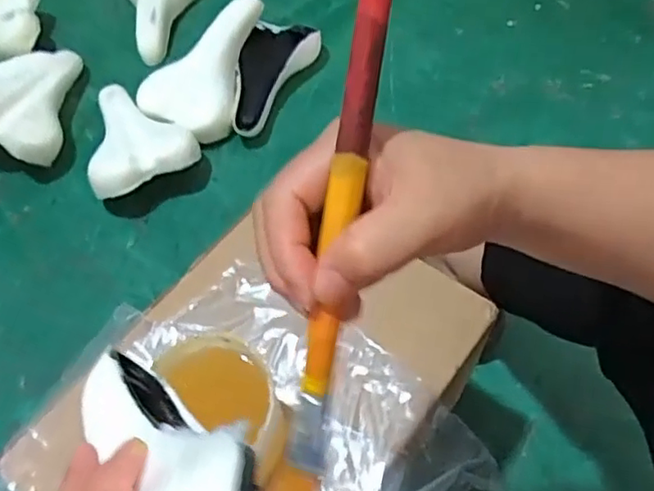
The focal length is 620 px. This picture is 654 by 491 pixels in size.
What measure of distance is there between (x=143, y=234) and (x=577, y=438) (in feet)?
2.020

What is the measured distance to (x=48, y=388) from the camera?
0.764 meters

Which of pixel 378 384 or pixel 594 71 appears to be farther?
pixel 594 71

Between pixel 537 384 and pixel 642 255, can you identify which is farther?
pixel 537 384

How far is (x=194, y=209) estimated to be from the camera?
89.8cm

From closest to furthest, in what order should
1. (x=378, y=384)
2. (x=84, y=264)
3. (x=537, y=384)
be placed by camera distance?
1. (x=378, y=384)
2. (x=537, y=384)
3. (x=84, y=264)

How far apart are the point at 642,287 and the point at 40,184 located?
86.3cm

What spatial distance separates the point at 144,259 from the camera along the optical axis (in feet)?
2.792

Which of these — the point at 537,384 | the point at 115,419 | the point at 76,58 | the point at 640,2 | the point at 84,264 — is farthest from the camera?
the point at 640,2

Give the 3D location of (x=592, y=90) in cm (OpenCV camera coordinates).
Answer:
(44.1, -25.7, 103.4)

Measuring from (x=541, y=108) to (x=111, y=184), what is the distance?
686mm

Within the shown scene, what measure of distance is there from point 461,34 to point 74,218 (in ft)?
2.317

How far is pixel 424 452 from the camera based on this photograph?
0.474 metres

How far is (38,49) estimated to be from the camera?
1.014m

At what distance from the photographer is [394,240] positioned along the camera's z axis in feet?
0.762

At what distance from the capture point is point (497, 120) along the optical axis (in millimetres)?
1002

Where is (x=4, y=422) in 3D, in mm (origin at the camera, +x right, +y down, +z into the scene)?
(-387, 212, 739)

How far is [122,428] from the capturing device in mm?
278

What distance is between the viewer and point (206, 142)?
0.949 meters

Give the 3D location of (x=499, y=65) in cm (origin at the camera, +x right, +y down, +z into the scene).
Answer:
(29.0, -30.2, 104.1)

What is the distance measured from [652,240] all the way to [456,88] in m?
0.777

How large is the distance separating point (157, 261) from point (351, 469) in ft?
1.561

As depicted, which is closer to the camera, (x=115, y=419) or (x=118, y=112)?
(x=115, y=419)
